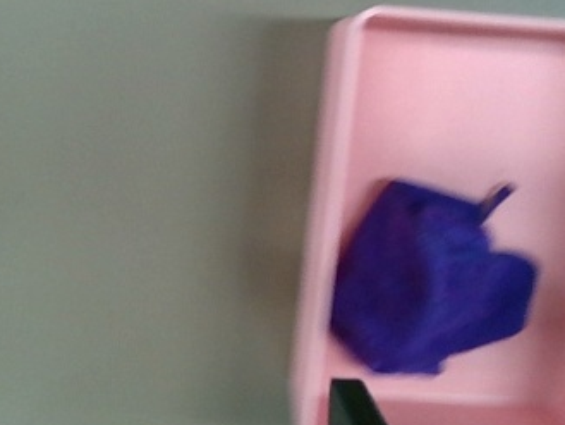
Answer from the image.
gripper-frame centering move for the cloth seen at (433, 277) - 0.19 m right, 0.06 m down
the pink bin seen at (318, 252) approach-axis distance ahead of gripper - 0.29 m
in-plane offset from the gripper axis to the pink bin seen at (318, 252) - 0.10 m right, 0.04 m down
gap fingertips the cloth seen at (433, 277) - 0.36 m
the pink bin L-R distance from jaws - 0.10 m right
